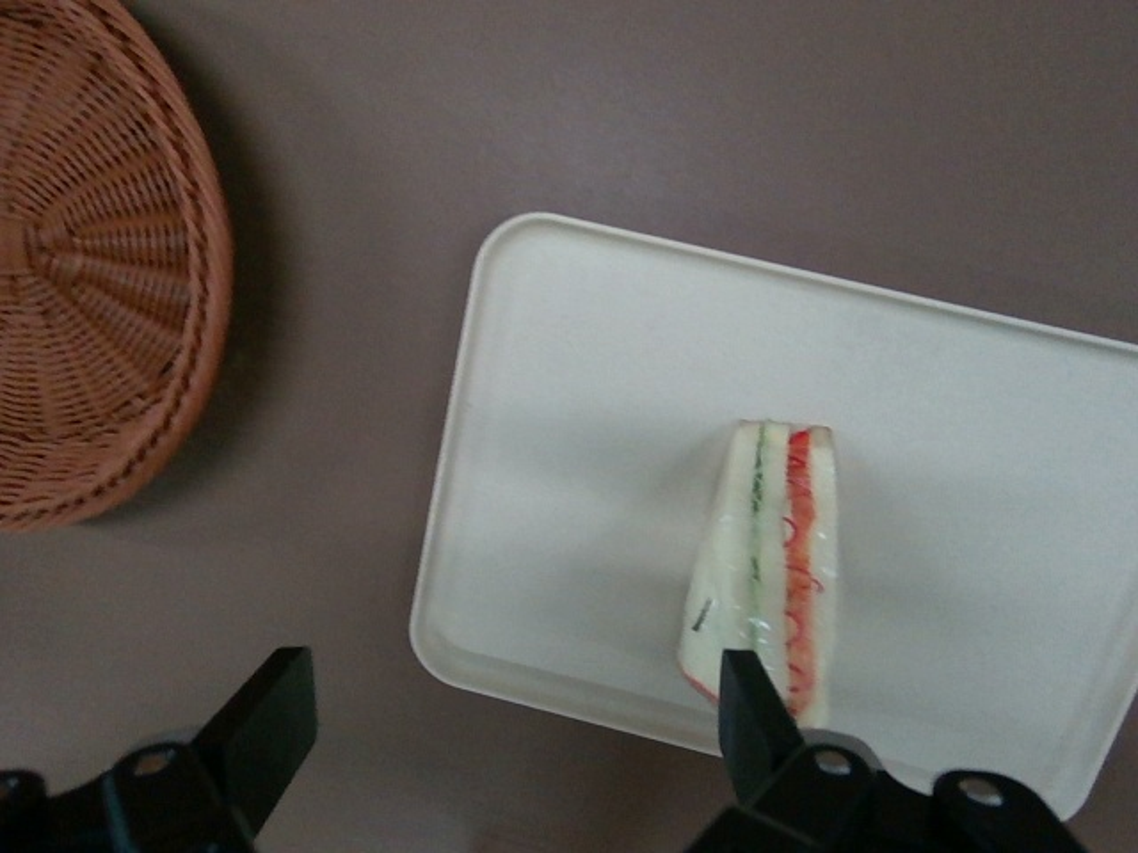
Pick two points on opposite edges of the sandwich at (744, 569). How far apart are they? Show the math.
Actual size ≈ 6.5 cm
Opposite edges: (693, 564), (837, 578)
Apparent size = √((837 - 693)² + (578 - 564)²) = 145 px
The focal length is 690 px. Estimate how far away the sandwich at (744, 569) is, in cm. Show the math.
Distance = focal length · actual size / apparent size = 690 · 6.5 / 145 = 30.9 cm
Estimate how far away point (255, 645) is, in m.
0.416
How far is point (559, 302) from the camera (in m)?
0.353
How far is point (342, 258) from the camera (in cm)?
36.1
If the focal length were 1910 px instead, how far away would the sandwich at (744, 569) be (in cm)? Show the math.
Distance = focal length · actual size / apparent size = 1910 · 6.5 / 145 = 85.6 cm
